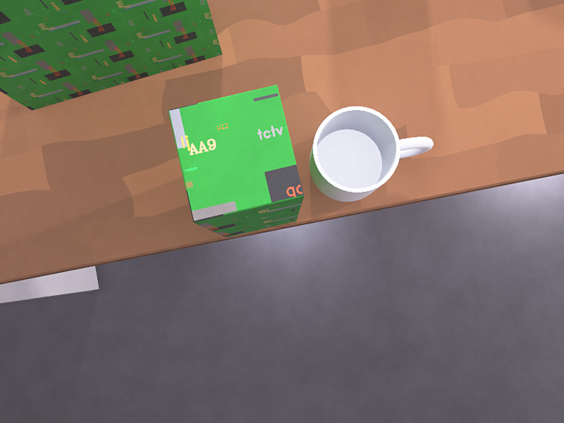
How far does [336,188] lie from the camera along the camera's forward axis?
501mm

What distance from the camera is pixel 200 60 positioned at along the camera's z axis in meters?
0.581

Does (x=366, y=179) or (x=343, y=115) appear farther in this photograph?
(x=366, y=179)

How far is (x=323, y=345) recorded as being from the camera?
1.320 meters

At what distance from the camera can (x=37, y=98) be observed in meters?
0.552

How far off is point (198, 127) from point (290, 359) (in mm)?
1034

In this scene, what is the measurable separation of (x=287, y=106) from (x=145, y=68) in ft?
0.461

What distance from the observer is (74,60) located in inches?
19.54

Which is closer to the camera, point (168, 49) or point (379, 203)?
point (168, 49)

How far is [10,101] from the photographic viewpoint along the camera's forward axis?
1.900 ft

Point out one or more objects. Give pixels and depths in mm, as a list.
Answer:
- box (237, 162): 359 mm

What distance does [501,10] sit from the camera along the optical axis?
1.923 ft

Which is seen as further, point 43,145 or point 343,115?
point 43,145

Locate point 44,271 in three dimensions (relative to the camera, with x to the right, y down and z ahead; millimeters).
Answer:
(-229, 57, 564)

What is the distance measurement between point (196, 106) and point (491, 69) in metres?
0.348

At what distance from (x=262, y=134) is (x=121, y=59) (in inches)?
8.91

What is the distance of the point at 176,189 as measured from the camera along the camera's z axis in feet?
1.873

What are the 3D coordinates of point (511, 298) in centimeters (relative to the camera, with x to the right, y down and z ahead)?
(52.0, 19.7, 132.9)
